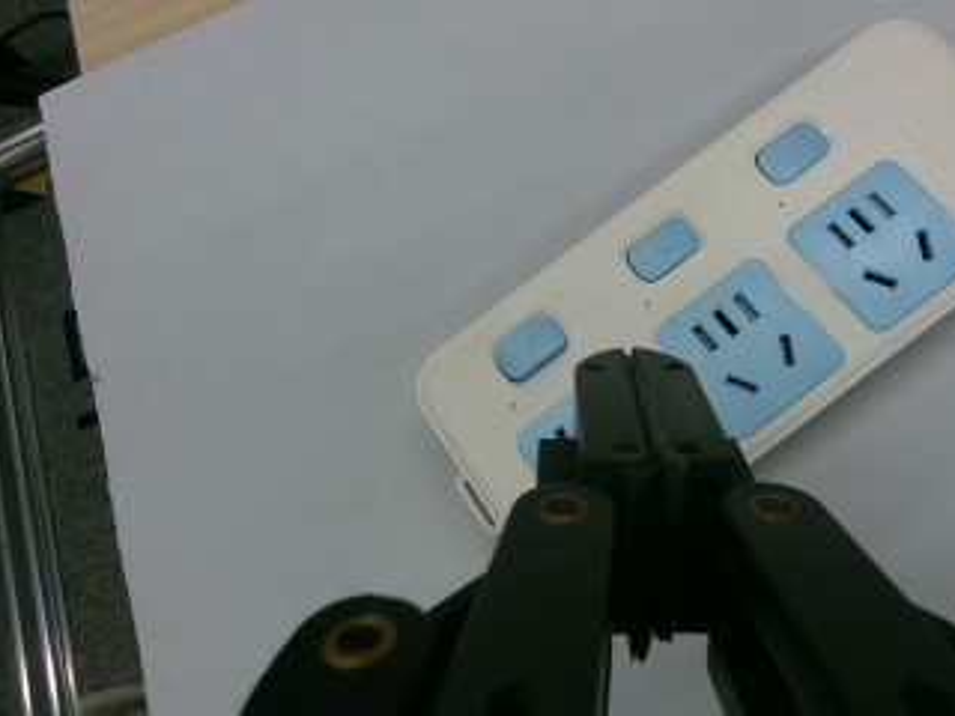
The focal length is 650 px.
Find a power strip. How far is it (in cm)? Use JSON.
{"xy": [902, 90], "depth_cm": 16.5}
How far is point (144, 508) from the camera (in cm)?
20.5
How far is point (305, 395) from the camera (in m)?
0.20
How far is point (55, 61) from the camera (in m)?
1.35
